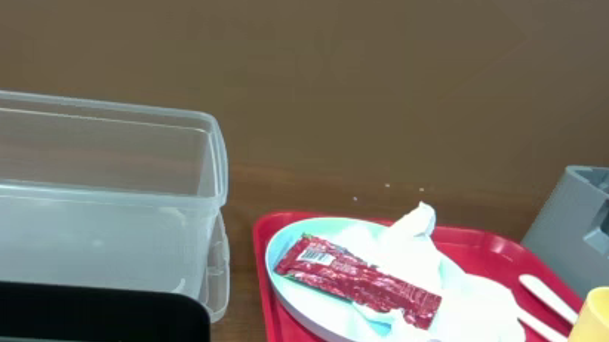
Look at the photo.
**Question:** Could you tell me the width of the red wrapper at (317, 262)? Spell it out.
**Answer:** Three centimetres.

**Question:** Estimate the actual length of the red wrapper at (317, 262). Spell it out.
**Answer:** Thirteen centimetres.

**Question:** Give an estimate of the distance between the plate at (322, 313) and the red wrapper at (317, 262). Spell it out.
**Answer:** Five centimetres.

